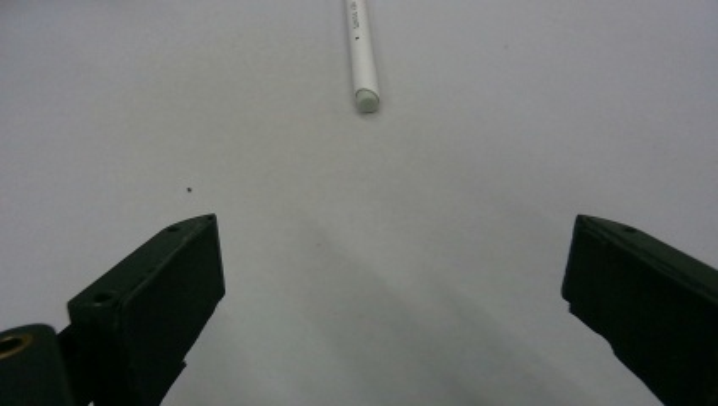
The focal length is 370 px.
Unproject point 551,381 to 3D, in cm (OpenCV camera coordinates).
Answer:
(6.2, 5.8, 11.8)

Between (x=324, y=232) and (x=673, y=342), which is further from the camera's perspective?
(x=324, y=232)

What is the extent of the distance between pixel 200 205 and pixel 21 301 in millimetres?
71

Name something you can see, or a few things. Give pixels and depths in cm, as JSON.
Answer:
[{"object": "pen", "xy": [363, 51], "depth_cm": 19.7}]

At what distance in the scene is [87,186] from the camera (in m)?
0.163

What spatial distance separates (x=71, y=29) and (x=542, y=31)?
0.296m

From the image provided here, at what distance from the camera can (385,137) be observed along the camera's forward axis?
0.177 metres

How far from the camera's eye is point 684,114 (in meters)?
0.184

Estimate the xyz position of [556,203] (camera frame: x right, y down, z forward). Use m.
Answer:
(0.084, 0.001, 0.155)

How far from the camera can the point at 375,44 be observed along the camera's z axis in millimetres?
219

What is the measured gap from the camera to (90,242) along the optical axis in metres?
0.148

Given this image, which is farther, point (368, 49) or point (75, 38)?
point (75, 38)

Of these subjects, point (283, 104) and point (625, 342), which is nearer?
point (625, 342)

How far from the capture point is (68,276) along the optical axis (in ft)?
0.458

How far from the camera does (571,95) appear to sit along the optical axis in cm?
19.2

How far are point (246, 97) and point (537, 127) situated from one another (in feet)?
0.489

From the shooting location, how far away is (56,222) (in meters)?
0.153

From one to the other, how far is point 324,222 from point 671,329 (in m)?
0.112
